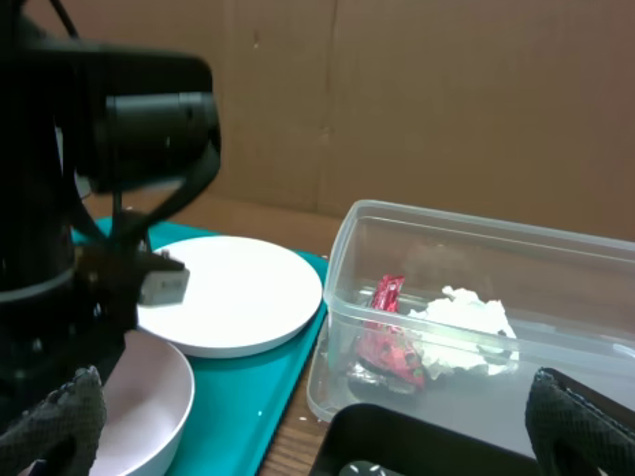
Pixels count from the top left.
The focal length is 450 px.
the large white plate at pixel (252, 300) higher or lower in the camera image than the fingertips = higher
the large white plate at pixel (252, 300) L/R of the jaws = left
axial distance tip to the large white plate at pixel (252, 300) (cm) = 28.6
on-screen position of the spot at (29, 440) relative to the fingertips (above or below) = below
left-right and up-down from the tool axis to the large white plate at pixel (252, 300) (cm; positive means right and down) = [-6.0, 16.8]
